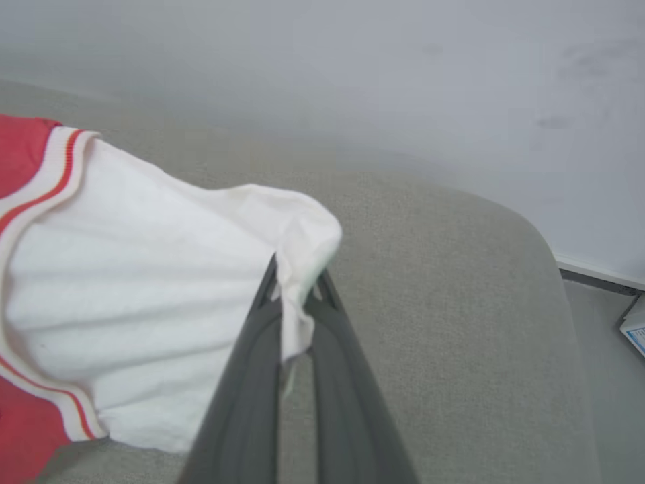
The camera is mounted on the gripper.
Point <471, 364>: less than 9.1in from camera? No
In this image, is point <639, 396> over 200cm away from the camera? No
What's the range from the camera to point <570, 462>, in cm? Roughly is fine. Approximately 28cm
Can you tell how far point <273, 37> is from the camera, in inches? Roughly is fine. Approximately 17in
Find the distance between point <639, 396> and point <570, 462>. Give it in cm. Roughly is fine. Approximately 66cm
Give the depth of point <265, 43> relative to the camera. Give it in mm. Approximately 430mm
